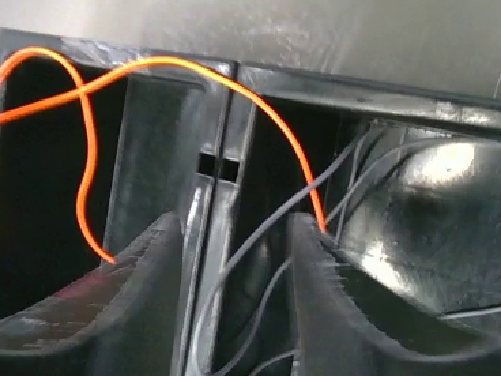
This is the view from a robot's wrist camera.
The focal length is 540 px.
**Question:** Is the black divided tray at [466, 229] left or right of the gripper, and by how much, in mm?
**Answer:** 89 mm right

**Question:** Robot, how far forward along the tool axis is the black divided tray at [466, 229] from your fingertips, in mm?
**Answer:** 31 mm

